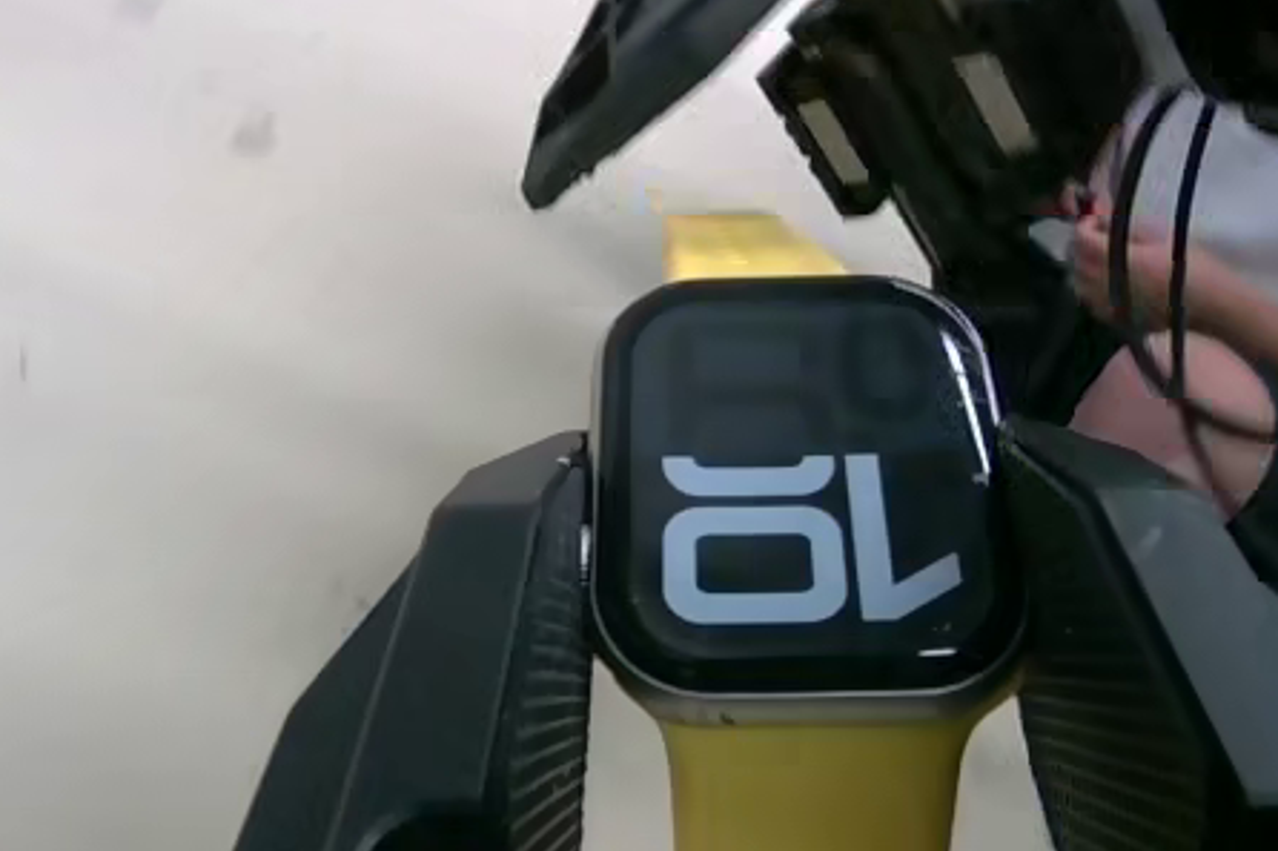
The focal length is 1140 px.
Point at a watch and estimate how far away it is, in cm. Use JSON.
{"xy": [806, 597], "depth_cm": 8.8}
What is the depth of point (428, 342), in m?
0.240
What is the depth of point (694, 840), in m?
0.089
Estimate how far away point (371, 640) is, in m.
0.070
